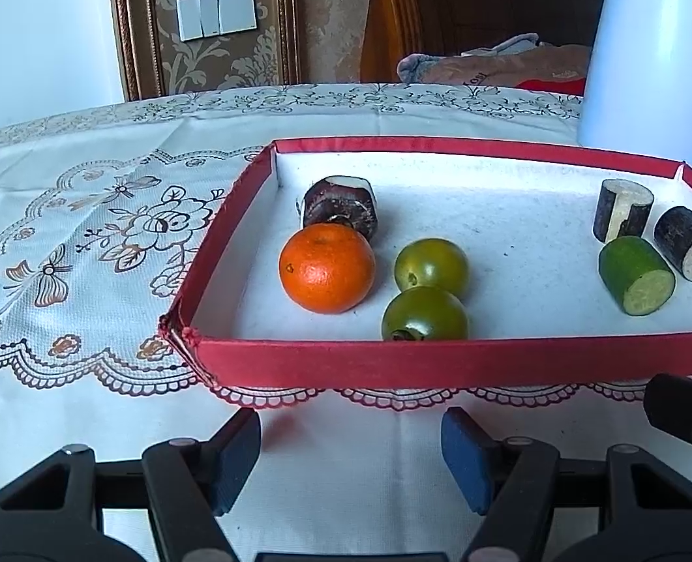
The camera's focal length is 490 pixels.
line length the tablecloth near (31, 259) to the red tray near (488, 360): 288 mm
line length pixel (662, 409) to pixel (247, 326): 175 mm
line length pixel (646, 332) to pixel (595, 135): 269 mm
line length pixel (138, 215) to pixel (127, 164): 117 mm
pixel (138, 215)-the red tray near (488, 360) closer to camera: the red tray near (488, 360)
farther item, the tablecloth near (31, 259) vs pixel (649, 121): pixel (649, 121)
